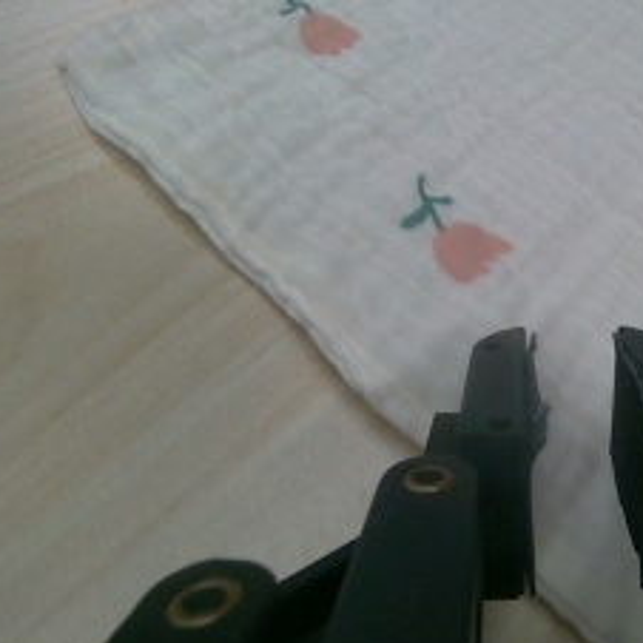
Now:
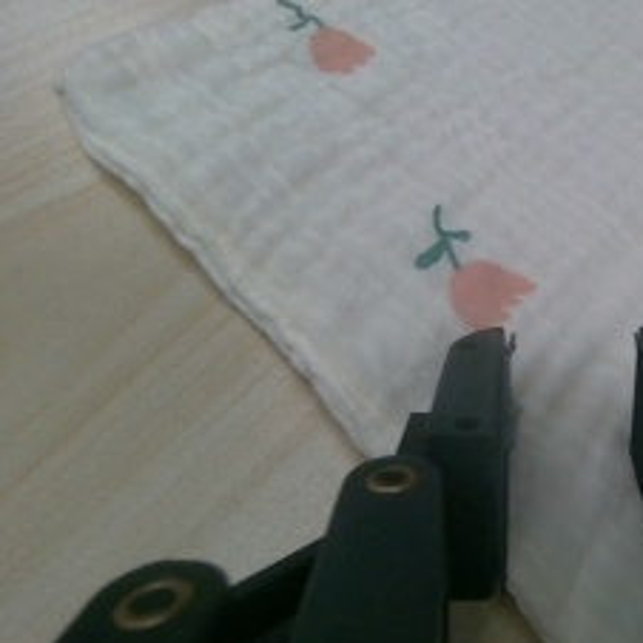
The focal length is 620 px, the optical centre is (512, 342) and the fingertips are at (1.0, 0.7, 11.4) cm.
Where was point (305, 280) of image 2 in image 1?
[298, 239]
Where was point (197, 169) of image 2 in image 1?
[195, 141]
